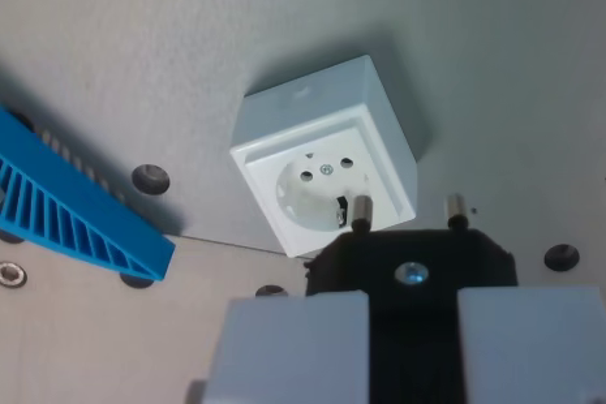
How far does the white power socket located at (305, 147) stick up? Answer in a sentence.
The white power socket located at (305, 147) rises 1.9 inches from the work surface.
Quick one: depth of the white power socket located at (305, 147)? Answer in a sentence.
The distance between the lens and the white power socket located at (305, 147) is 12.6 inches.
